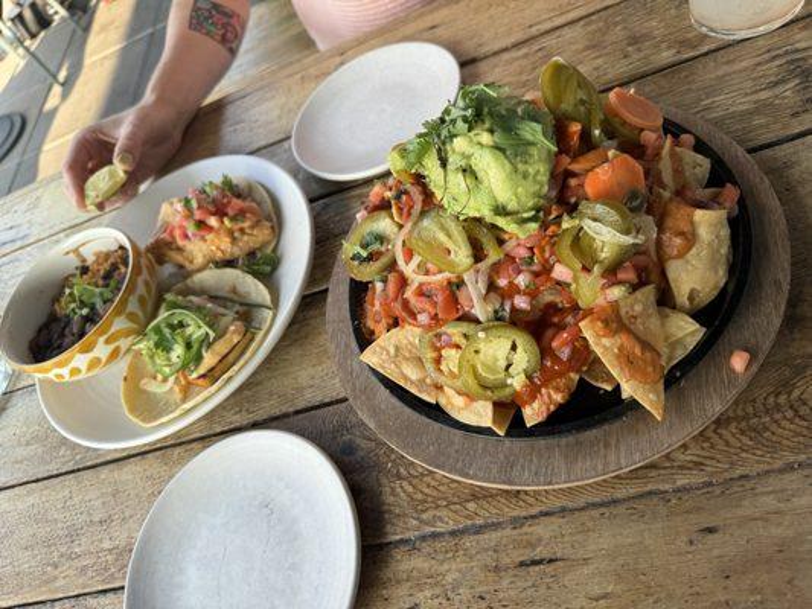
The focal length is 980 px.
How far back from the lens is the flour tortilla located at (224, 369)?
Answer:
78.4 centimetres
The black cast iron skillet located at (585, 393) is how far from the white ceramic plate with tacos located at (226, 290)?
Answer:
34.7 centimetres
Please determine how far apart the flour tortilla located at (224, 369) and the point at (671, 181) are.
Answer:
37.4 centimetres
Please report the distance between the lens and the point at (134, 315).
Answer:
81.5 centimetres
